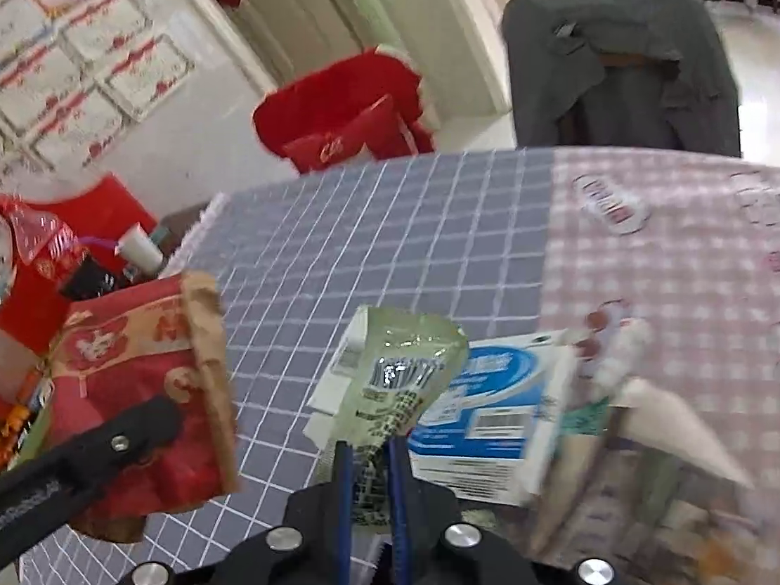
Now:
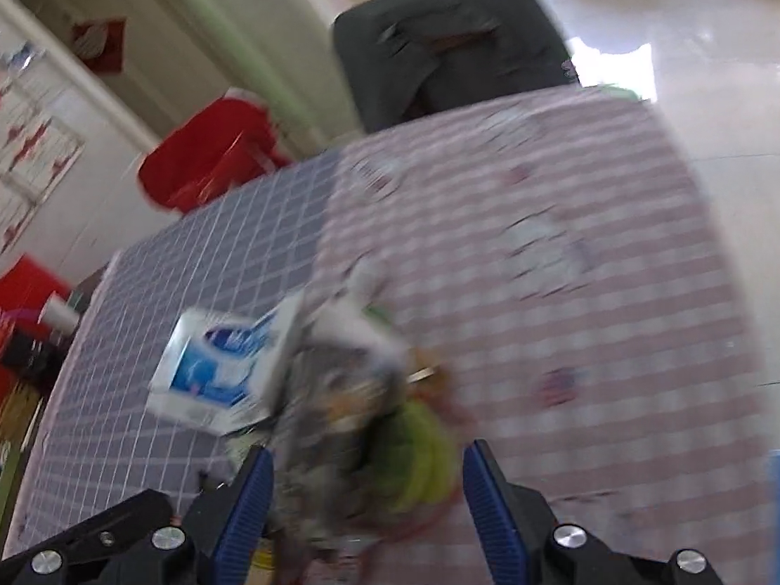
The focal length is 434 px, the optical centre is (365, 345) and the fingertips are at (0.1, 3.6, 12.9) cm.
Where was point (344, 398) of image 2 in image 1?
[718, 550]
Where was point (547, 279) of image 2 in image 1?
out of view
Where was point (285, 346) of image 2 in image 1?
[562, 420]
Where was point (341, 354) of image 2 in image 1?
[704, 483]
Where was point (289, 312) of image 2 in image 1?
[562, 372]
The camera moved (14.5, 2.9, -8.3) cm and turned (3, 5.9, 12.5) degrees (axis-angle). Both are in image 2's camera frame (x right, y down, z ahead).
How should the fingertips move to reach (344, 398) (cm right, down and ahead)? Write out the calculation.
In image 1: (718, 550)
Lens distortion: too large to triangulate
Estimated depth ≈ 20.0 cm
Right of the camera = (x − centre x) × depth / focal length = (344 − 365) × 20.0 / 434 = -1.0 cm
Down from the camera = (y − centre y) × depth / focal length = (398 − 345) × 20.0 / 434 = 2.4 cm
Offset = (right, down, depth) − fingertips = (-1.0, 2.4, 20.0) − (0.1, 3.6, 12.9) = (-1.1, -1.2, 7.1) cm
Between the fingers? no
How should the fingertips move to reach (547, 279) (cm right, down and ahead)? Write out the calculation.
In image 1: out of view, so can't triangulate
Estimated depth ≈ 26.8 cm
Right of the camera ≈ 12.1 cm
Down from the camera ≈ -4.4 cm
Offset = (right, down, depth) − fingertips = (12.1, -4.4, 26.8) − (0.1, 3.6, 12.9) = (12.0, -8.0, 13.9) cm
Between the fingers? no
